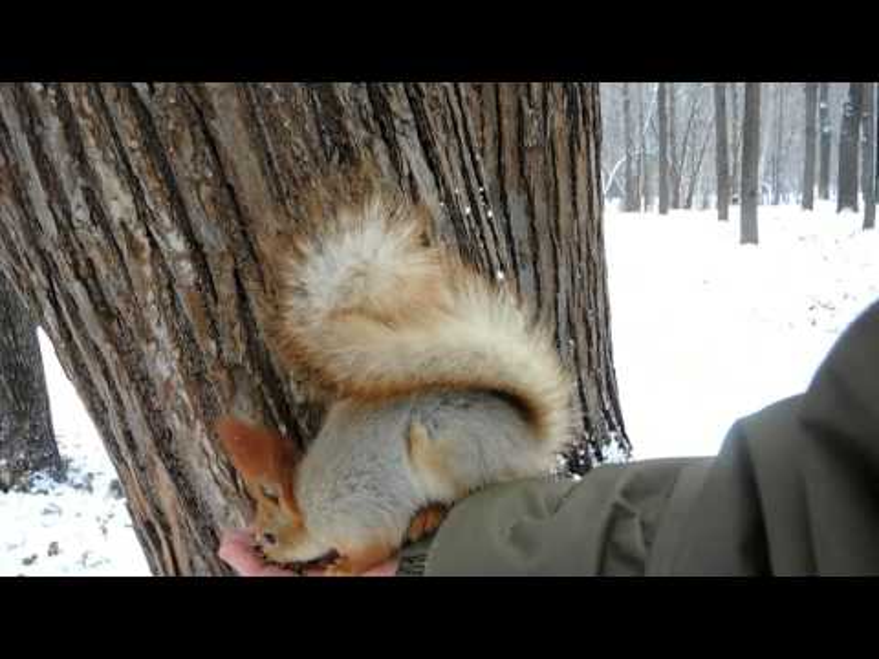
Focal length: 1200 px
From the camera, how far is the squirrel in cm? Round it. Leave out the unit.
80
